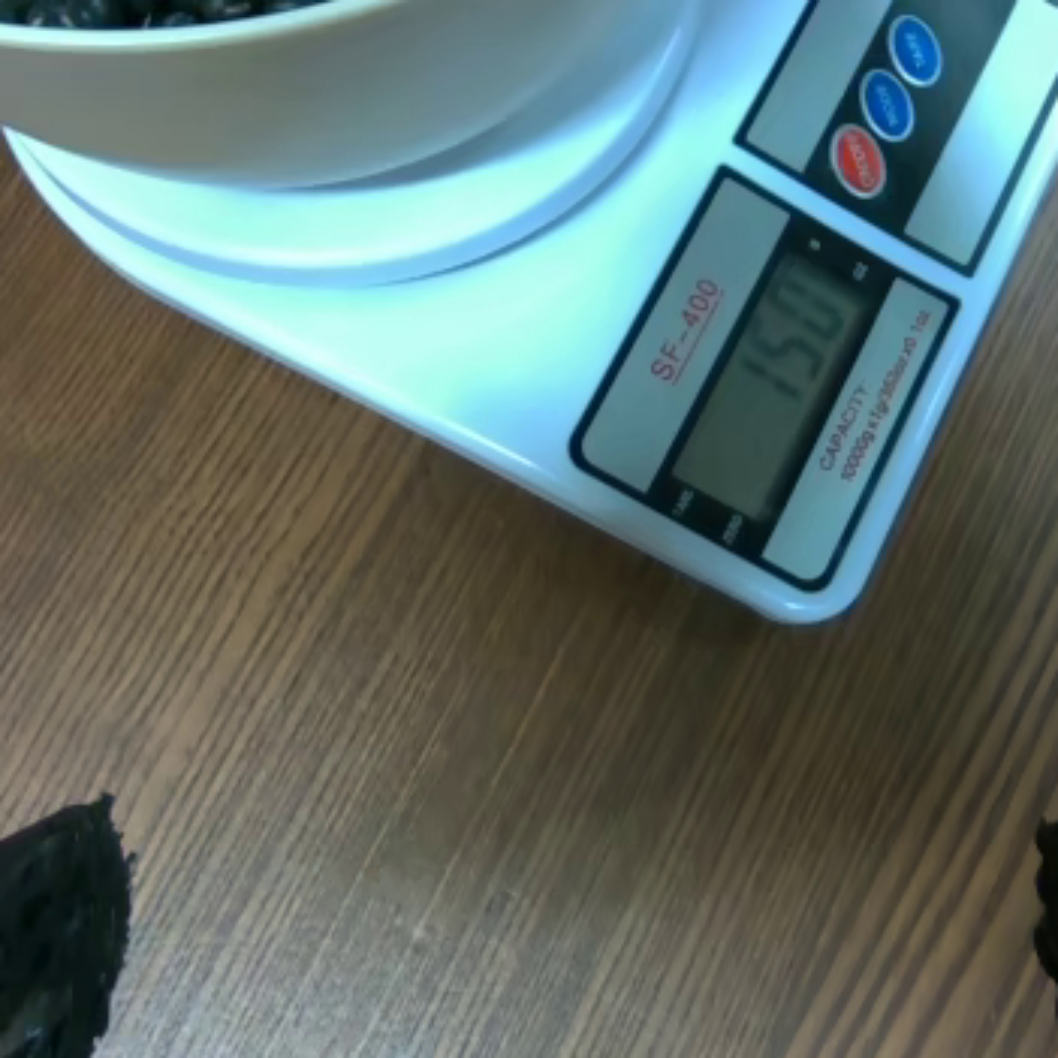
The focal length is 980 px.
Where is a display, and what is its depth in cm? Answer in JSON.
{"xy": [773, 387], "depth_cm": 18.8}
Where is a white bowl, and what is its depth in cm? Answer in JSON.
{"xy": [305, 97], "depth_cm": 11.9}
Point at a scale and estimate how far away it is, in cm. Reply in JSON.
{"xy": [652, 296], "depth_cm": 18.7}
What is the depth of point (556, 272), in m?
0.19
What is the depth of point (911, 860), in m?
0.19
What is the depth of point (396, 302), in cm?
18.4
